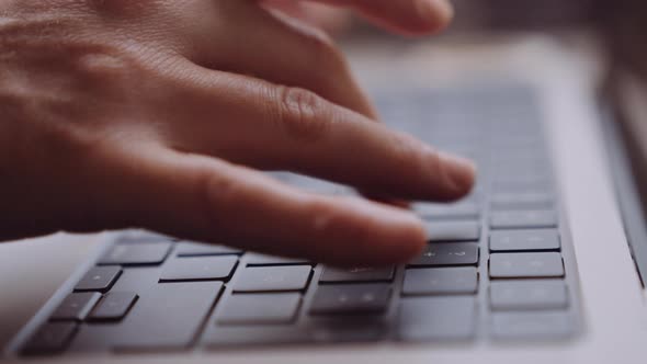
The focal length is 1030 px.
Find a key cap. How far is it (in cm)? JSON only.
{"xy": [166, 316], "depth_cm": 22.1}
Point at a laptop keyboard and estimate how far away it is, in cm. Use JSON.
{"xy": [358, 304], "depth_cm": 21.8}
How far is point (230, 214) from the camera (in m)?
0.218
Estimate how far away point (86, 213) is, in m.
0.227
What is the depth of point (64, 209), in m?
0.227
